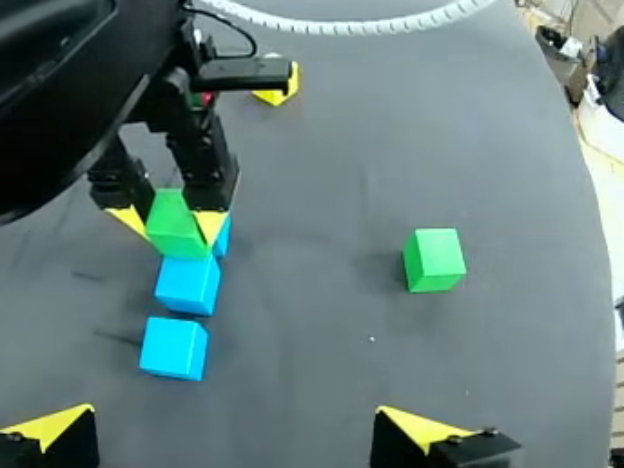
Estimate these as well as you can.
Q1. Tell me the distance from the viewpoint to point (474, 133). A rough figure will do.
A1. About 32 cm

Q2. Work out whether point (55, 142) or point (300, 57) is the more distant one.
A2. Point (300, 57)

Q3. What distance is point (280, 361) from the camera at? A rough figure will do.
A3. About 22 cm

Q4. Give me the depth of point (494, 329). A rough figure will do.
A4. About 23 cm

